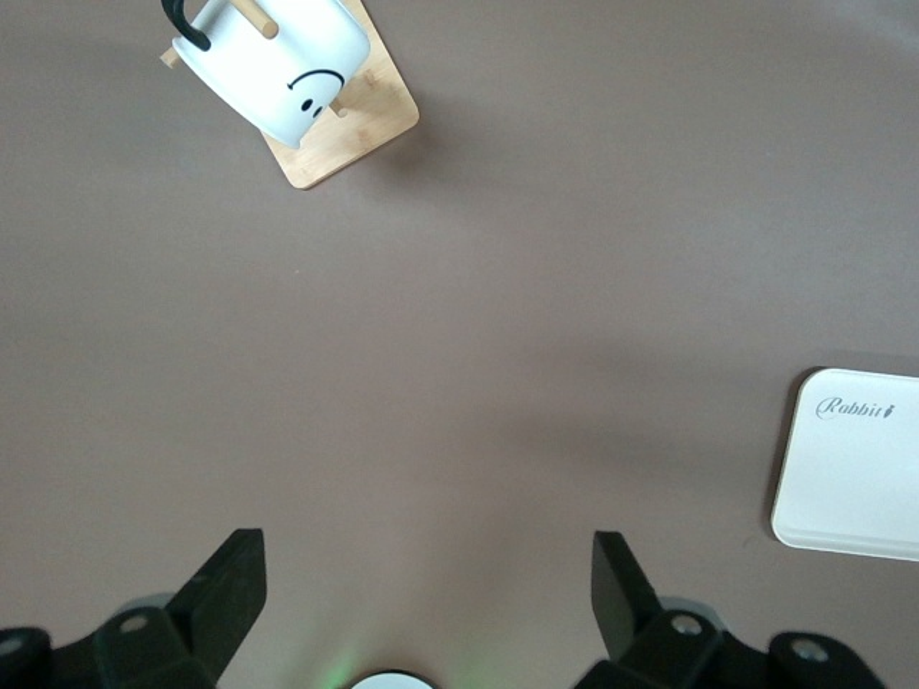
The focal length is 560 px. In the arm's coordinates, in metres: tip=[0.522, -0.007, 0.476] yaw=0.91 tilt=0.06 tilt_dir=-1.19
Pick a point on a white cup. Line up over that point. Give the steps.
White cup: at (282, 79)
Where the gripper would land: (467, 347)
Error right in the image: about -0.102 m
Error up in the image: about 0.202 m
Image right, in the arm's axes = (cos(yaw), sin(yaw)) = (cos(0.91), sin(0.91)) = (0.614, 0.790)
Image up, in the arm's axes = (-sin(yaw), cos(yaw)) = (-0.790, 0.614)
Move = error right * image right + error up * image up = -0.102 * (0.614, 0.790) + 0.202 * (-0.790, 0.614) = (-0.222, 0.043) m
New position = tip + move = (0.522, -0.007) + (-0.222, 0.043) = (0.300, 0.036) m
Distance to move = sqrt((-0.222)^2 + 0.043^2) = 0.226 m
Lined up to begin with (within 0.02 m)? 0.226 >= 0.02, so no
